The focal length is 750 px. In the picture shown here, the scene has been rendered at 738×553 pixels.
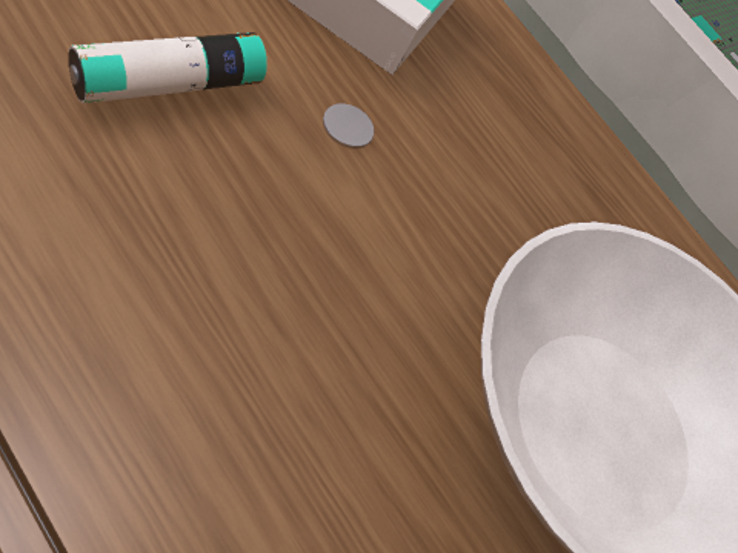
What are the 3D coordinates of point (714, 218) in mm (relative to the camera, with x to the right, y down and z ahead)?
(288, -48, 616)

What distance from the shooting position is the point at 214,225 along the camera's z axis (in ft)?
0.810

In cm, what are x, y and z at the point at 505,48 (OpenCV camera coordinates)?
(6.5, -10.9, 35.6)

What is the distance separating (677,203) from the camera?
2.227ft

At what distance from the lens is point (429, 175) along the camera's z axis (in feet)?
0.968

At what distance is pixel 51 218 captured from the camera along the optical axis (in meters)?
0.226

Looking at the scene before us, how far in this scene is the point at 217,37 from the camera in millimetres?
264

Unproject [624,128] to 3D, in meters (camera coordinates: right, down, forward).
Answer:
(0.240, -0.139, 0.694)

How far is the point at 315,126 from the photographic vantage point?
11.23 inches

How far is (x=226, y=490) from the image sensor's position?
0.677 ft

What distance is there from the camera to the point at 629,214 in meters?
0.330

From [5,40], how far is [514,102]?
0.678ft

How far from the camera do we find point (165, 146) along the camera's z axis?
25.5cm
